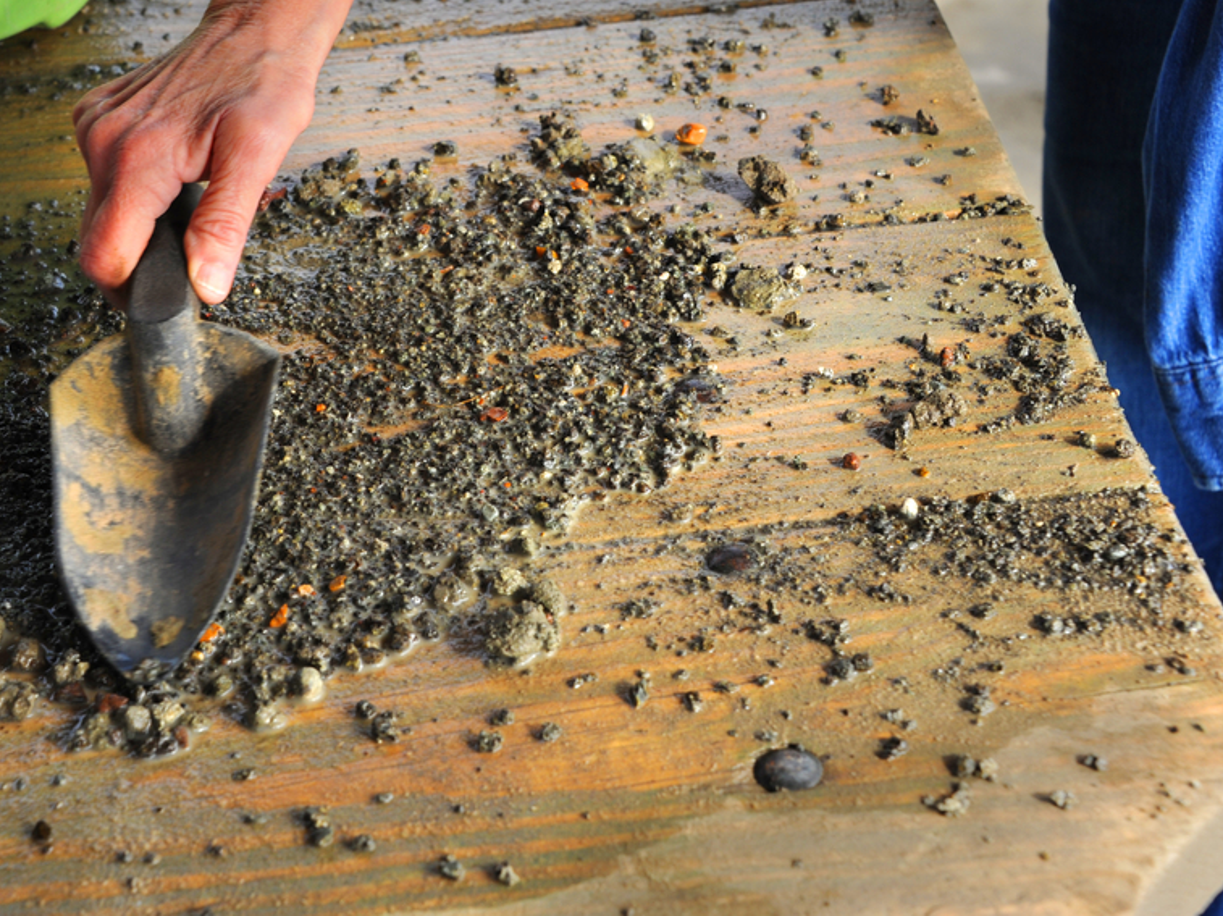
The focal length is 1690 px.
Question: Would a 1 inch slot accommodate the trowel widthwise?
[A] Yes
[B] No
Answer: B

